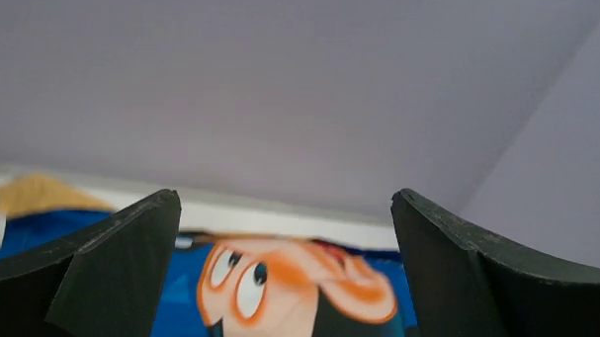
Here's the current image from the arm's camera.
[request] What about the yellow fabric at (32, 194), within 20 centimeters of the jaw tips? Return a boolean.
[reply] False
